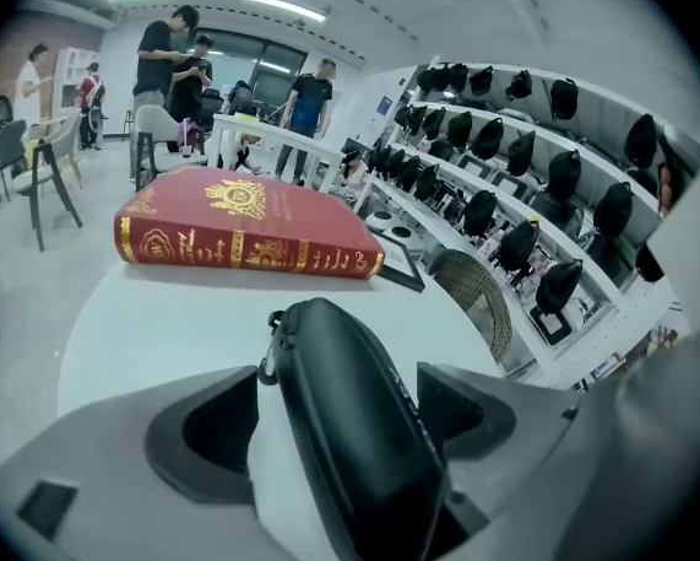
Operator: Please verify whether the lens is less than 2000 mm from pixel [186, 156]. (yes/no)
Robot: yes
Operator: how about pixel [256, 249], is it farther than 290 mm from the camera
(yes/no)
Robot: no
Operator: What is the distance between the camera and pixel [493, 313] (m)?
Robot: Roughly 0.742 m from the viewpoint.
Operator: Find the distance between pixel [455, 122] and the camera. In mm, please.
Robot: Its depth is about 853 mm.
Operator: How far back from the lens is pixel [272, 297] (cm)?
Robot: I'd estimate 15.7 cm.
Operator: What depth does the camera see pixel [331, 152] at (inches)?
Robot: Somewhere near 39.9 in.
